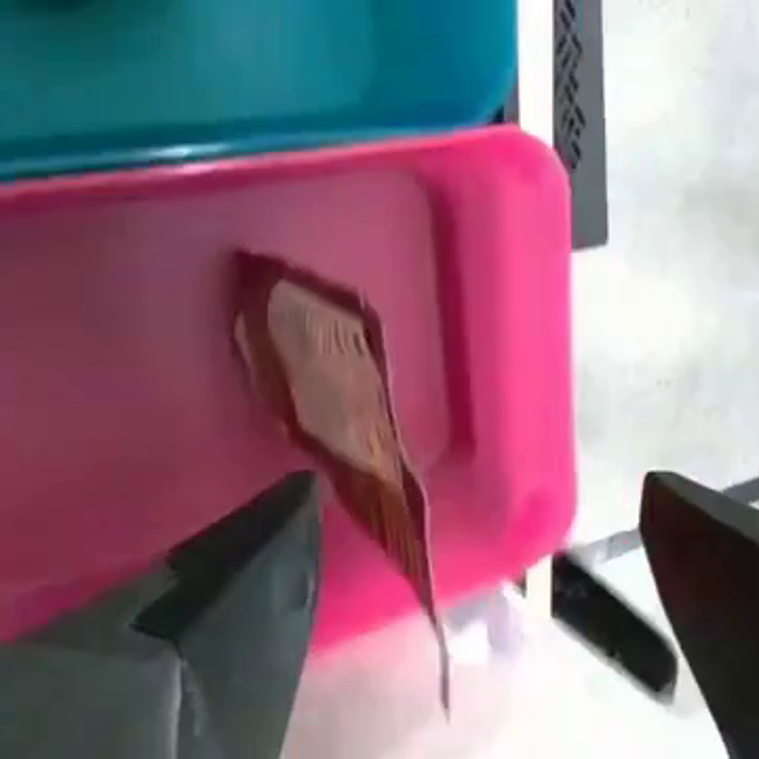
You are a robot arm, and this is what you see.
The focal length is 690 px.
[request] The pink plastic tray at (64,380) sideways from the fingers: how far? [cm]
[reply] Left 11.5cm
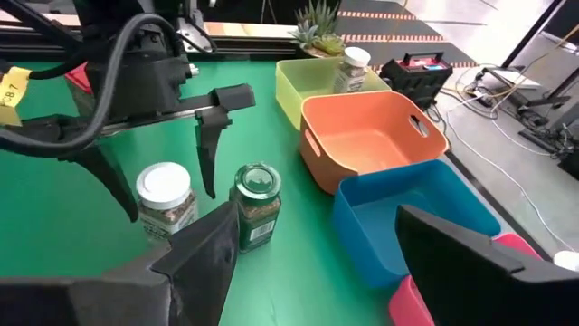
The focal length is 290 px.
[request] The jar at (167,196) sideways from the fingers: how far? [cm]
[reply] Left 11.7cm
